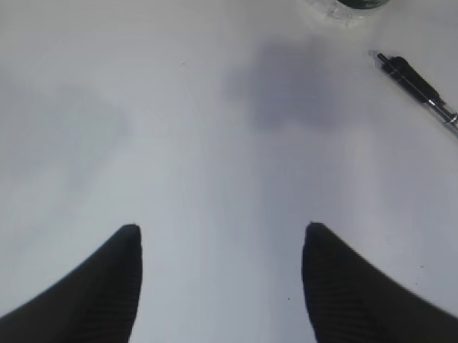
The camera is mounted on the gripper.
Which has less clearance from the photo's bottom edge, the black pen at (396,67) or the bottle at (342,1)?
the black pen

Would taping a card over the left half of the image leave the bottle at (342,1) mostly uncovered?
yes

